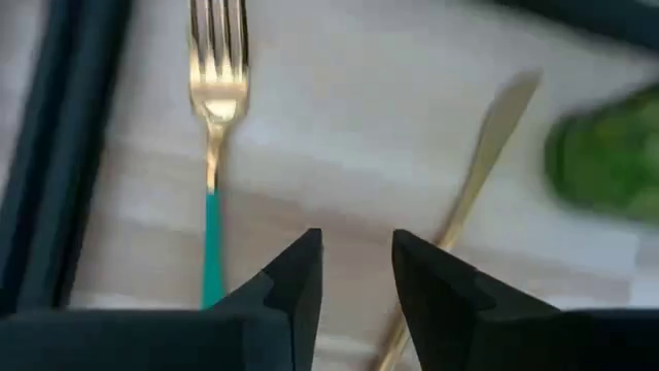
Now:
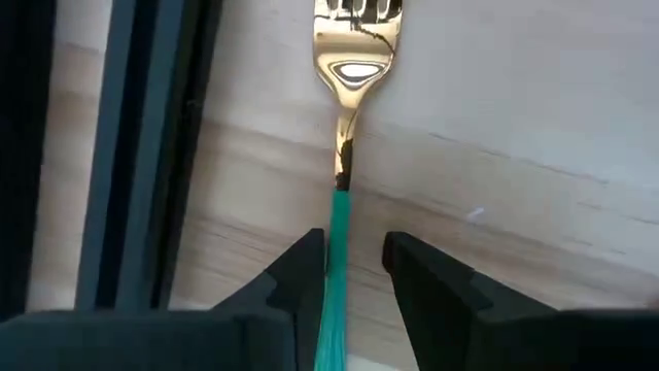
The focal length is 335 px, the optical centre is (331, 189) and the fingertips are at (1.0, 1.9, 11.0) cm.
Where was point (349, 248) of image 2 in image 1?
[223, 231]
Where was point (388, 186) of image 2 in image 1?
[250, 184]
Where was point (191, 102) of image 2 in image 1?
[98, 131]
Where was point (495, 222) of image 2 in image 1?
[334, 207]
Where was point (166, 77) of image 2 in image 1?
[80, 112]
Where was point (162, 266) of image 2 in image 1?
[64, 267]
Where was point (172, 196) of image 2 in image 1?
[79, 204]
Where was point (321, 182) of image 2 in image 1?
[200, 187]
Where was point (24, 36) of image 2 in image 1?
out of view
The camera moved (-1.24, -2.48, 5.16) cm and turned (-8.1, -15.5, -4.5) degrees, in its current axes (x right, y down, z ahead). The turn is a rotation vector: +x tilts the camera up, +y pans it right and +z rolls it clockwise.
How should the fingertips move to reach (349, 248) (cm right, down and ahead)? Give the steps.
Same point in image 1: (223, 231)
Lens distortion: small
Without the rotation = (223, 231) rotated by (8.1, 15.5, 4.5) degrees = (317, 178)
Disparity in y = 178 - 248 = -70 px
Pixels from centre = 178 - 189 = -11 px
Depth = (focal length × move down - pixels from centre × move ahead) / disparity = (335 × (-2.48) - (-11) × 5.16) / (-70) = (-830.8 - (-56.76)) / (-70) = -774.04 / (-70) = 11.1 cm
Right of the camera = (x - centre x) × depth / focal length = (349 - 331) × 11.1 / 335 = 0.6 cm
Down from the camera = (y - centre y) × depth / focal length = (248 - 189) × 11.1 / 335 = 2.0 cm
Offset = (right, down, depth) - fingertips = (0.6, 2.0, 11.1) - (1.0, 1.9, 11.0) = (-0.4, 0.1, 0.1) cm
Would closing now pinch that exact spot? yes
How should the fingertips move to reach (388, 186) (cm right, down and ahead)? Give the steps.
Same point in image 1: (250, 184)
Lens distortion: small
Without the rotation = (250, 184) rotated by (8.1, 15.5, 4.5) degrees = (344, 134)
Disparity in y = 134 - 186 = -52 px
Pixels from centre = 134 - 189 = -55 px
Depth = (focal length × move down - pixels from centre × move ahead) / disparity = (335 × (-2.48) - (-55) × 5.16) / (-52) = (-830.8 - (-283.8)) / (-52) = -547 / (-52) = 10.5 cm
Right of the camera = (x - centre x) × depth / focal length = (388 - 331) × 10.5 / 335 = 1.8 cm
Down from the camera = (y - centre y) × depth / focal length = (186 - 189) × 10.5 / 335 = -0.1 cm
Offset = (right, down, depth) - fingertips = (1.8, -0.1, 10.5) - (1.0, 1.9, 11.0) = (0.8, -2.0, -0.5) cm
Would closing now pinch that exact spot? no
